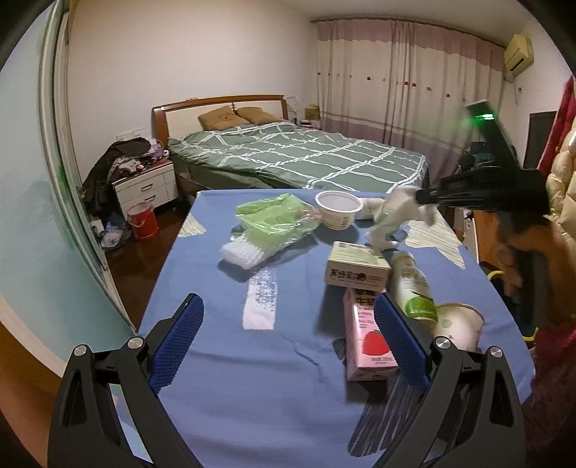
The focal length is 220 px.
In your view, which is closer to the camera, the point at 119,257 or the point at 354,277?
the point at 354,277

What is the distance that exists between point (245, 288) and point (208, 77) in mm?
2640

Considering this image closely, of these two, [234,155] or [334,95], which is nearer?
[234,155]

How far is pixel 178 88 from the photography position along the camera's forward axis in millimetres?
1766

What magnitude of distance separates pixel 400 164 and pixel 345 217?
1481 millimetres

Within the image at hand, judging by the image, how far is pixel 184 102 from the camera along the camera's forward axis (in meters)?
1.87

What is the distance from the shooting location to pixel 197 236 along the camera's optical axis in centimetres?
40.9

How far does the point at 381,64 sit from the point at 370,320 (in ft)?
11.41

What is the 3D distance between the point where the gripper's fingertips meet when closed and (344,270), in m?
0.14

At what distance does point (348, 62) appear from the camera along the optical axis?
2.50 m

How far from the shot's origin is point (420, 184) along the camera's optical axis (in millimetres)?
1410

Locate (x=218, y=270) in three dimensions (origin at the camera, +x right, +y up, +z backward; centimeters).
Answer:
(-10.6, -5.3, -33.9)

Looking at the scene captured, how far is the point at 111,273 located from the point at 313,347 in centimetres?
171.9

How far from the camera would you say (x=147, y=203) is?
1.66 m

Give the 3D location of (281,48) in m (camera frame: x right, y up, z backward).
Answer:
(-0.064, 2.763, -2.371)

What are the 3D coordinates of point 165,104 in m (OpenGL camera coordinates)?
(-1.254, 1.380, -1.746)

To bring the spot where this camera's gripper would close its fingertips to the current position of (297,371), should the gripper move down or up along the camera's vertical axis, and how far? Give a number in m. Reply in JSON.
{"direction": "down", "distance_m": 0.112}

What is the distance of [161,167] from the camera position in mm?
1684

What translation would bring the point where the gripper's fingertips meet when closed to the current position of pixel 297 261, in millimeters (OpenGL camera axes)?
(20, -4, -231)

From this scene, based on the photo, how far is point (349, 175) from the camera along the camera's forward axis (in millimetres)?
1210

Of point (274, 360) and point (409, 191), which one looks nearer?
point (274, 360)

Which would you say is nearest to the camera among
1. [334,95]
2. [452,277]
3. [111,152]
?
[452,277]

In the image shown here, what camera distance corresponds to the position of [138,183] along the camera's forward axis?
5.077ft

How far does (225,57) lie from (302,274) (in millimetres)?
2832

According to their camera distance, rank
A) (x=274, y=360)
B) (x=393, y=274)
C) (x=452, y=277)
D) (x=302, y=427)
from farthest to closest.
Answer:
(x=452, y=277)
(x=393, y=274)
(x=274, y=360)
(x=302, y=427)

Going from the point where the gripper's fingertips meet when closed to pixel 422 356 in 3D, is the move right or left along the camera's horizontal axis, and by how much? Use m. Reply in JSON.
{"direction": "right", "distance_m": 0.050}

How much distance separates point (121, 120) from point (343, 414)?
2477 millimetres
